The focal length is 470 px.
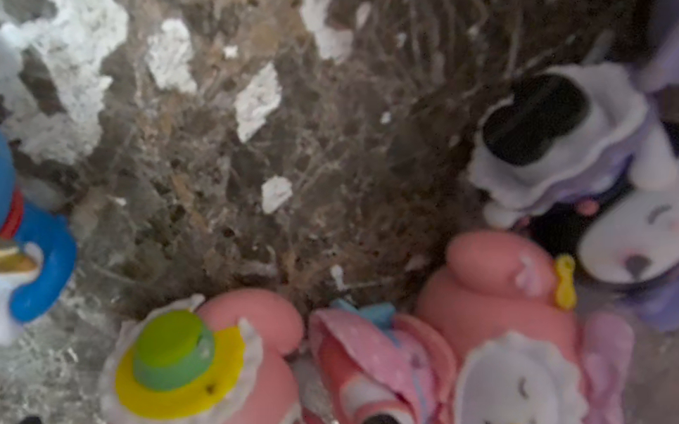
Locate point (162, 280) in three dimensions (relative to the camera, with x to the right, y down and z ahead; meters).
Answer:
(-0.041, 0.015, 0.106)

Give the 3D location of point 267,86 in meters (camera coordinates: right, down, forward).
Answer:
(-0.015, -0.024, 0.095)

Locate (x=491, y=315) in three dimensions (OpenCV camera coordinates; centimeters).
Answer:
(2.9, 1.9, 11.2)

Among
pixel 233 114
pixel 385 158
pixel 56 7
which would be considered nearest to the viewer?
pixel 56 7

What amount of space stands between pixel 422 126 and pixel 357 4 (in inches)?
1.26

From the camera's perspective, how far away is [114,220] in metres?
0.09

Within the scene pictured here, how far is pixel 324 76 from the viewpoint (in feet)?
0.33

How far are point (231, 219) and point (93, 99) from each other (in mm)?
40

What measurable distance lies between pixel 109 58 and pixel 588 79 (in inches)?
3.61

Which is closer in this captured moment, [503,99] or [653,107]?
[653,107]

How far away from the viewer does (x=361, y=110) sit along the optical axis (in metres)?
0.11

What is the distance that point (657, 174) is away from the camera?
0.11m

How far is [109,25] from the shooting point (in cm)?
7.7

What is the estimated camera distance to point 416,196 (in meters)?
0.12

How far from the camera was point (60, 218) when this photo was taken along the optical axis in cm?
8.5

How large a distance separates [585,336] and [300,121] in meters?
0.07

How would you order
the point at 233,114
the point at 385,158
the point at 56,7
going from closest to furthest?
1. the point at 56,7
2. the point at 233,114
3. the point at 385,158

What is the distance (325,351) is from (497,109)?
0.06 metres

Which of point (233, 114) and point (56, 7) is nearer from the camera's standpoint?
point (56, 7)

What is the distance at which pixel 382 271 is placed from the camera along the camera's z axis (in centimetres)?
13.2

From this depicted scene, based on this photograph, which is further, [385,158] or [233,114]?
[385,158]

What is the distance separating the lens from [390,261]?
13.2 cm

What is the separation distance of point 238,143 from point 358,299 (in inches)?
2.18
